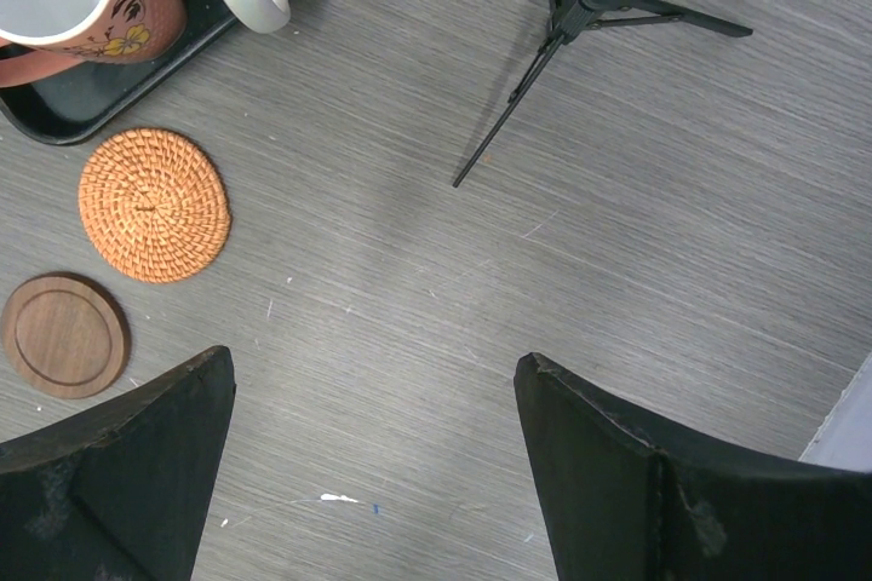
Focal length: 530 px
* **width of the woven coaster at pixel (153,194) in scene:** 96 millimetres
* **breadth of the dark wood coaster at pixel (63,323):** 91 millimetres
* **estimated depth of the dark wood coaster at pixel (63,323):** 358 millimetres
